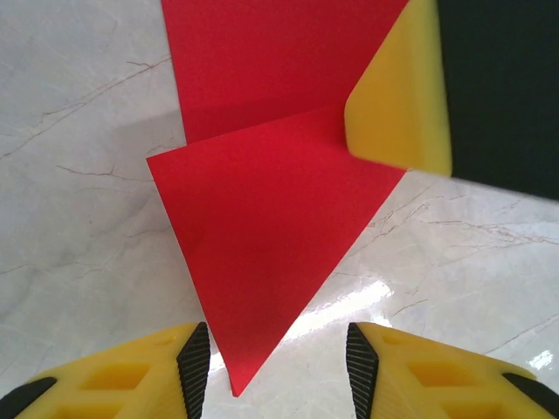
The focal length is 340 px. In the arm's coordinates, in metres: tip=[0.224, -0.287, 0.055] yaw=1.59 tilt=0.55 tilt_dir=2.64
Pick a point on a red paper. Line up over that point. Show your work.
Red paper: pixel (268, 201)
Spot straight below the gripper: (248, 306)
Error right in the image ~ 0.008 m
Error up in the image ~ 0.040 m
Image right, in the arm's axes = (cos(yaw), sin(yaw)) = (cos(1.59), sin(1.59)) = (-0.019, 1.000)
Image up, in the arm's axes = (-sin(yaw), cos(yaw)) = (-1.000, -0.019)
Move = error right * image right + error up * image up = 0.008 * (-0.019, 1.000) + 0.040 * (-1.000, -0.019) = (-0.040, 0.007) m
New position = tip + move = (0.224, -0.287) + (-0.040, 0.007) = (0.184, -0.280) m
Length of the move = sqrt((-0.040)**2 + 0.007**2) = 0.041 m
Lined up before moving (within 0.02 m)? 0.041 >= 0.02, so no
